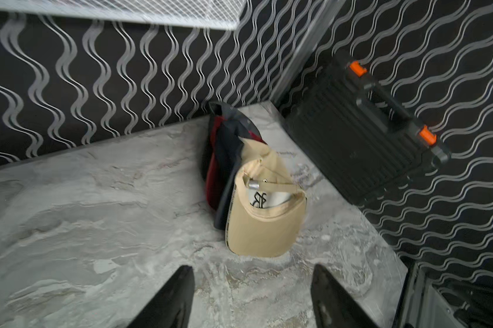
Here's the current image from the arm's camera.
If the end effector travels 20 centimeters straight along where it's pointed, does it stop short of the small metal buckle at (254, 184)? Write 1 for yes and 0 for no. 1
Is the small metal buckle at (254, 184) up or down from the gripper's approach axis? down
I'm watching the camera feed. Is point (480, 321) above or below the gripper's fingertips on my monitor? below
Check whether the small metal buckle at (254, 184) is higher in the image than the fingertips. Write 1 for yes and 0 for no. 1
